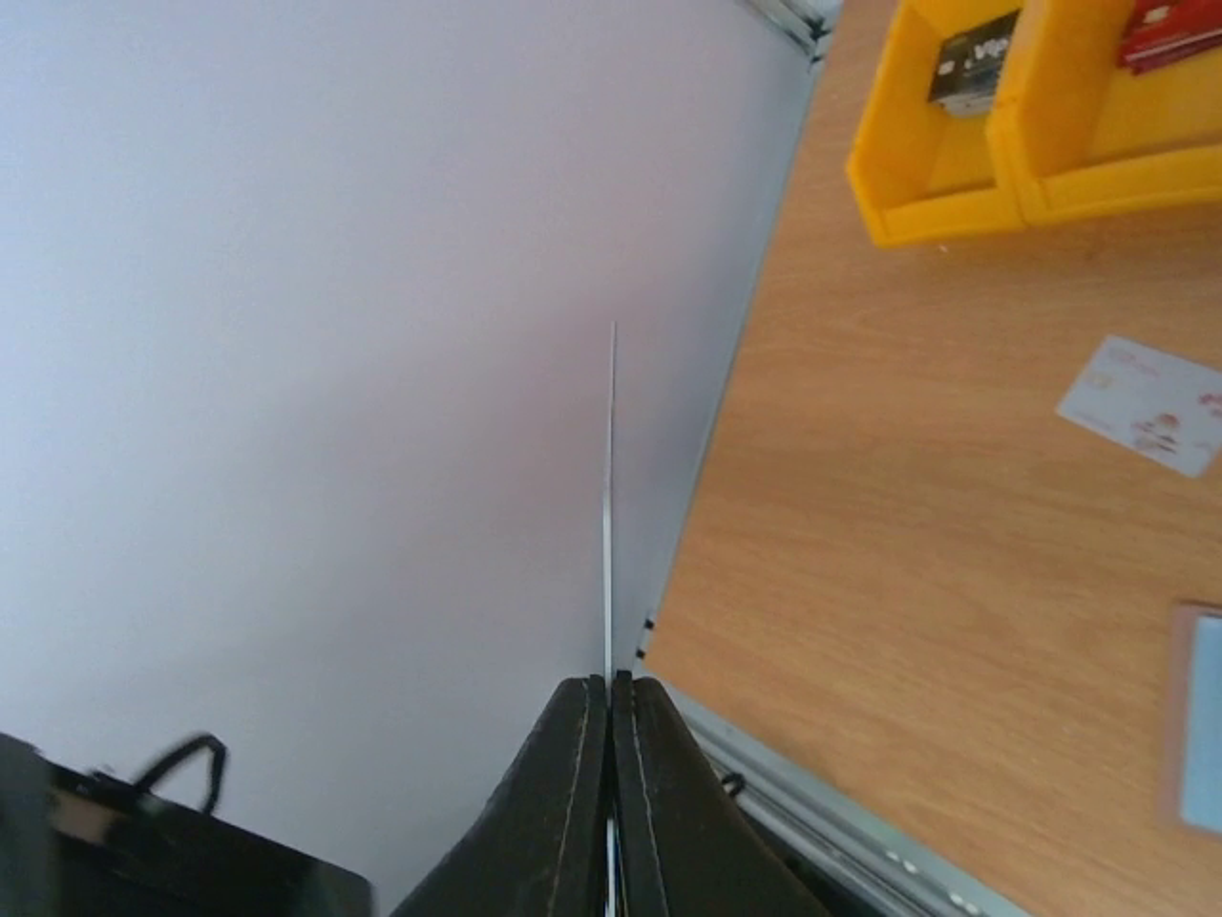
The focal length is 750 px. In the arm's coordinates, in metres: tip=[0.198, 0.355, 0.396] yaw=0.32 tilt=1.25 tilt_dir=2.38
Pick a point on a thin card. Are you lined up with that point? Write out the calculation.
Thin card: pixel (1148, 400)
Going straight down, the gripper lands at: (610, 719)
Error right in the picture: about -0.024 m, ignoring height (the point only appears right of the landing spot because of the viewpoint)
Error up in the picture: about 0.219 m
Picture right, in the arm's axes = (cos(yaw), sin(yaw)) = (cos(0.32), sin(0.32)) = (0.949, 0.315)
Picture up, in the arm's axes = (-sin(yaw), cos(yaw)) = (-0.315, 0.949)
Move = error right * picture right + error up * picture up = -0.024 * (0.949, 0.315) + 0.219 * (-0.315, 0.949) = (-0.092, 0.200) m
Goal = tip + move = (0.198, 0.355) + (-0.092, 0.200) = (0.106, 0.555) m
Distance to move = sqrt((-0.092)^2 + 0.200^2) = 0.220 m
Lined up (within 0.02 m)? 0.220 >= 0.02, so no
